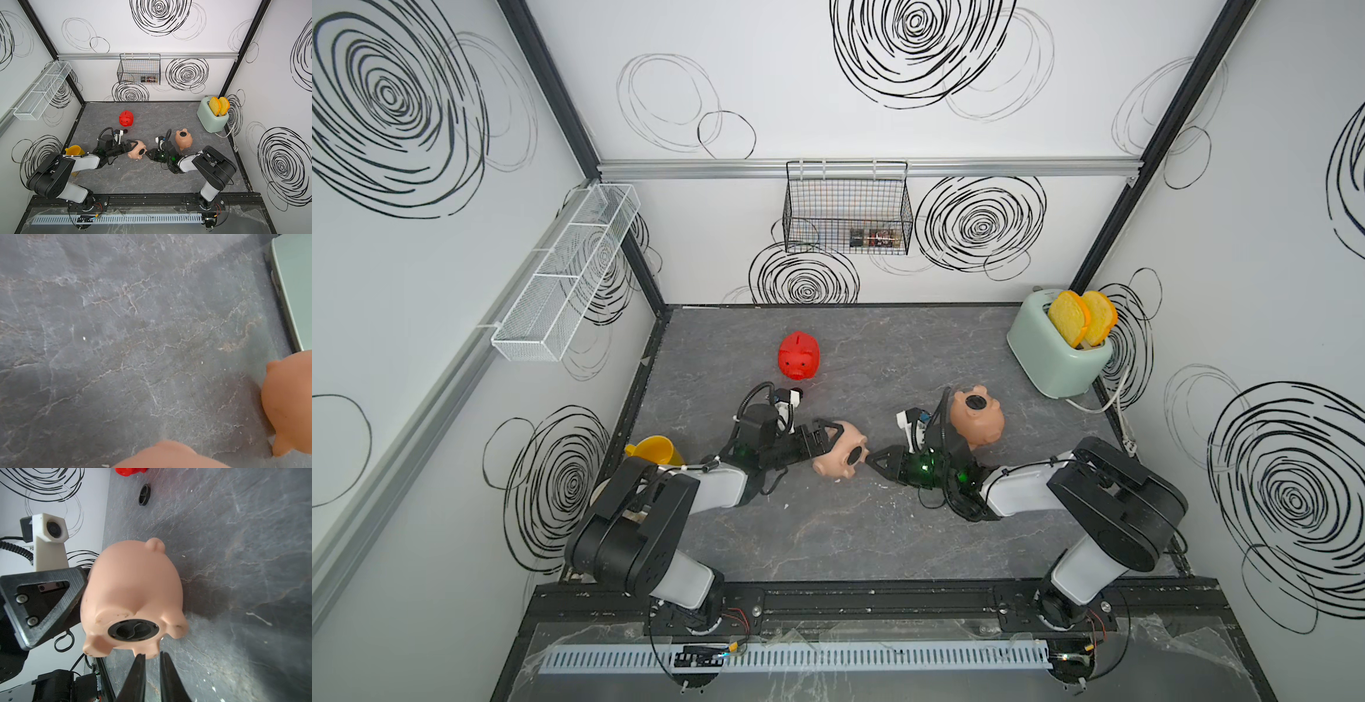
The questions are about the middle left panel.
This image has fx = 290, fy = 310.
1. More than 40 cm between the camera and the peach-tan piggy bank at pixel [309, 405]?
No.
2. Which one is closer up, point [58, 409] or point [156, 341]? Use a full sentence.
Measured from the camera, the closer of point [58, 409] and point [156, 341] is point [58, 409].
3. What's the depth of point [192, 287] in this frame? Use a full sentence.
The distance between the lens and point [192, 287] is 30.9 cm.
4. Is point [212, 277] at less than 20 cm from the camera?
No.
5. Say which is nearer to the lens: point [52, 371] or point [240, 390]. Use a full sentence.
Depth-wise, of point [52, 371] and point [240, 390], the nearer is point [52, 371].
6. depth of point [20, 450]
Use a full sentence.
In camera coordinates, point [20, 450] has a depth of 12.9 cm.
